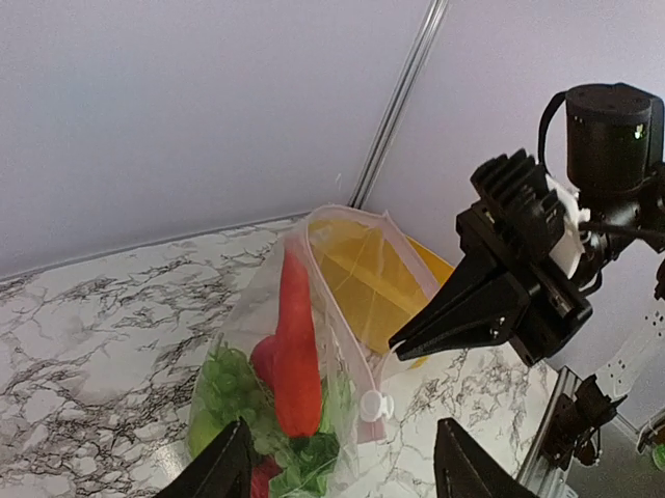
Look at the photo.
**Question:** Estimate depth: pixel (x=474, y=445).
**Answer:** ~7.4cm

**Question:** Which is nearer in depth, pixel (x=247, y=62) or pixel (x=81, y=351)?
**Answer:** pixel (x=81, y=351)

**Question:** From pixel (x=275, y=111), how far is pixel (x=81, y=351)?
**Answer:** ~54.1cm

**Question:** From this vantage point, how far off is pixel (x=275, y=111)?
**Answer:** ~64.4cm

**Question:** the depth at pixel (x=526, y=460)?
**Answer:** ~46.0cm

